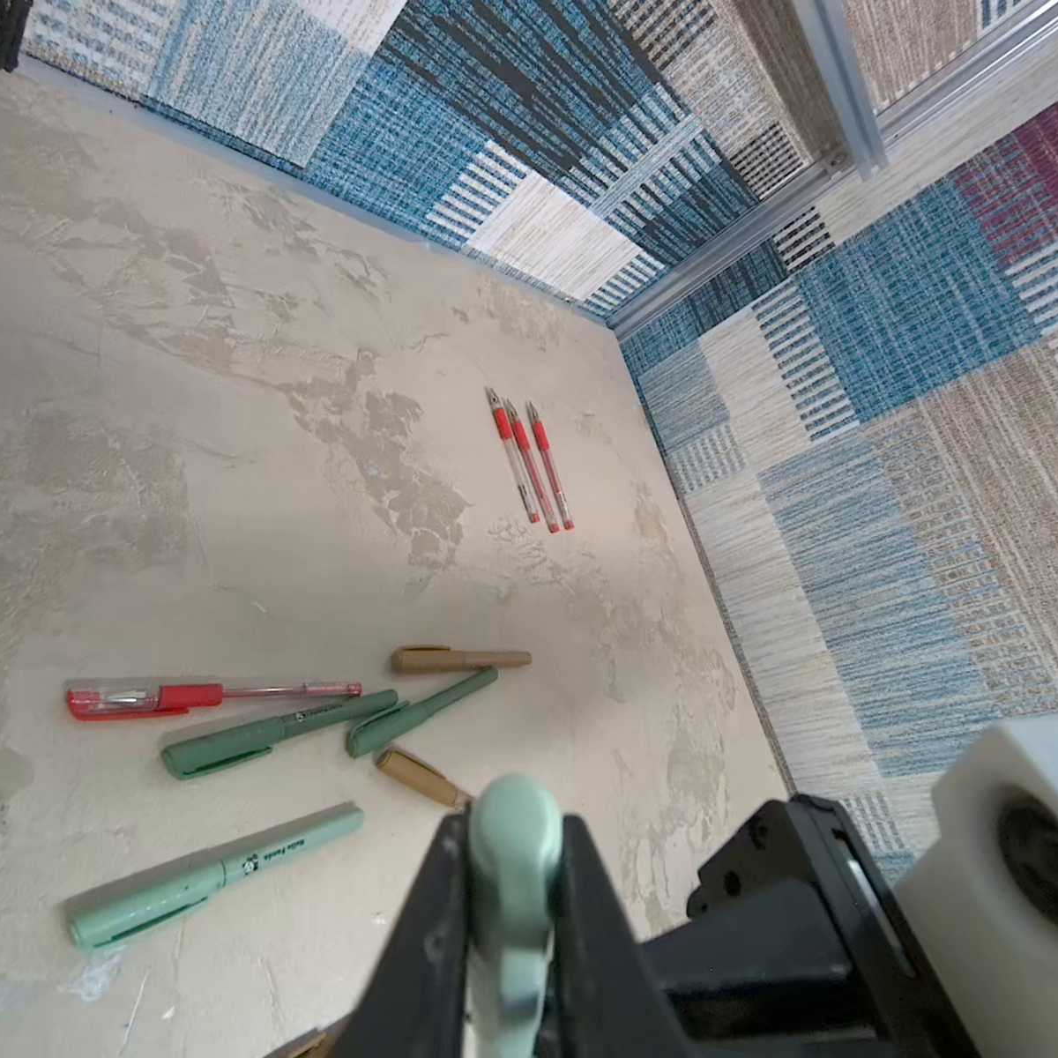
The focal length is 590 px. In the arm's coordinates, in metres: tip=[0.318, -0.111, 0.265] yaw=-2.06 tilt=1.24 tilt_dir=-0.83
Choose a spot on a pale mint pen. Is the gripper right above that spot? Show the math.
Pale mint pen: at (115, 912)
Going straight down, the gripper lands at: (80, 932)
Error right in the image ≈ 0.010 m
Error up in the image ≈ 0.007 m
Image right, in the arm's axes = (cos(yaw), sin(yaw)) = (cos(-2.06), sin(-2.06)) = (-0.470, -0.883)
Image up, in the arm's axes = (-sin(yaw), cos(yaw)) = (0.883, -0.470)
Move = error right × image right + error up × image up = 0.010 × (-0.470, -0.883) + 0.007 × (0.883, -0.470) = (0.001, -0.012) m
Goal = tip + move = (0.318, -0.111) + (0.001, -0.012) = (0.319, -0.123) m
Length of the move = √(0.001² + (-0.012)²) = 0.012 m
Lined up (within 0.02 m)? 0.012 < 0.02, so yes
